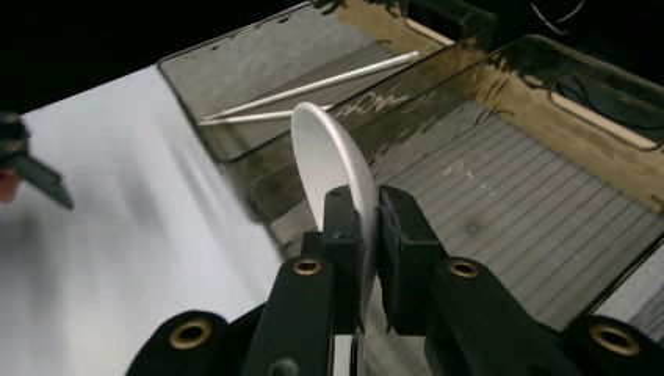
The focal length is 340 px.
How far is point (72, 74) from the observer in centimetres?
46.3

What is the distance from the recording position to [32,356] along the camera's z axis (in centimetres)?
22.9

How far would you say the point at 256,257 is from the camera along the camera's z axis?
0.256m

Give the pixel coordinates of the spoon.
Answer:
(334, 162)

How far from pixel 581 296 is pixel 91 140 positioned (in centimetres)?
45.5

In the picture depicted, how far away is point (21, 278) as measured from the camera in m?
0.267

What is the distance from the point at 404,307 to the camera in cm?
7.3

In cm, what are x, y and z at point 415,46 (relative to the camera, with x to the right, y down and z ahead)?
(9.3, -15.7, 37.7)

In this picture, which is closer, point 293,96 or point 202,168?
point 202,168

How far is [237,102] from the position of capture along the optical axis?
362 millimetres

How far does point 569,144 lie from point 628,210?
66mm

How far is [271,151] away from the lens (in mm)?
224

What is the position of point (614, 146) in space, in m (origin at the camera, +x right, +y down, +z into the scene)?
(0.217, -0.032, 0.258)

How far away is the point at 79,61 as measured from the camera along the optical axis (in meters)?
0.460

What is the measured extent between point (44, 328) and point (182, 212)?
12.1 centimetres

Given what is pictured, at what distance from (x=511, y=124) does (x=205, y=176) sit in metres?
0.286

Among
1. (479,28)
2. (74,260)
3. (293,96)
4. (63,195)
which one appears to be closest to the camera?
(63,195)

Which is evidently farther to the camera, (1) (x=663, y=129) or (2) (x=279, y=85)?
(2) (x=279, y=85)
